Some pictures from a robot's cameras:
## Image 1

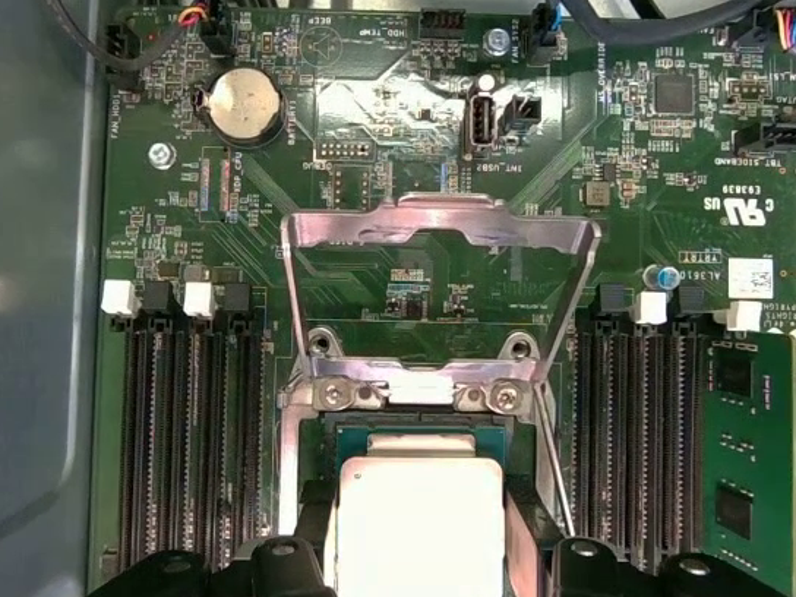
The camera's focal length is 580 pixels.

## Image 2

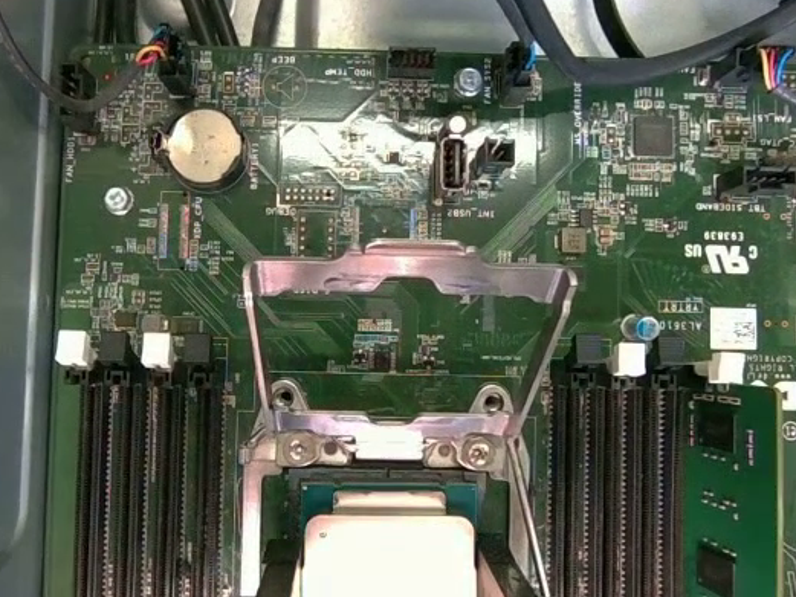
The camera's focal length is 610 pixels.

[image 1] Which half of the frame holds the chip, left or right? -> Right.
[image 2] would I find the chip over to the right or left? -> Right.
